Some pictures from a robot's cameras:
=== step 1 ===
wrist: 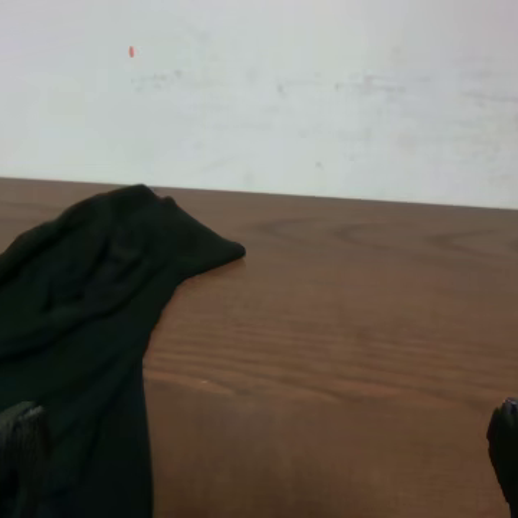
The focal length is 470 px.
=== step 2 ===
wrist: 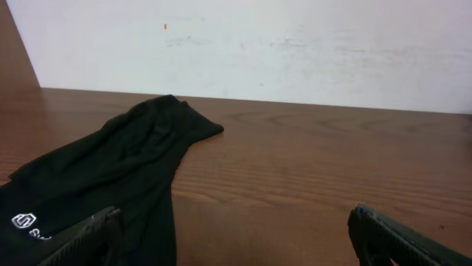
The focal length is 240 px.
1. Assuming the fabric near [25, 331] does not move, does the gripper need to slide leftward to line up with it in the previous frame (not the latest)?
yes
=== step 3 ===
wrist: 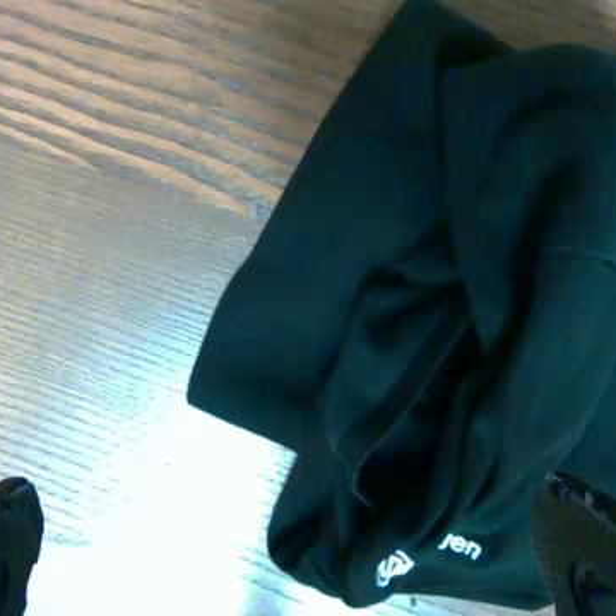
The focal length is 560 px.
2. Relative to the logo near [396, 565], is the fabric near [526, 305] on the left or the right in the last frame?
right
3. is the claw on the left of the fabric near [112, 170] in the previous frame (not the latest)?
no
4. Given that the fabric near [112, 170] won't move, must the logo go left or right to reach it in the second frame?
right
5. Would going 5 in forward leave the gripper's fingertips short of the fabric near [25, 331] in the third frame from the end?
yes
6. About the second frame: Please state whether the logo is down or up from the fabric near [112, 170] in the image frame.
down
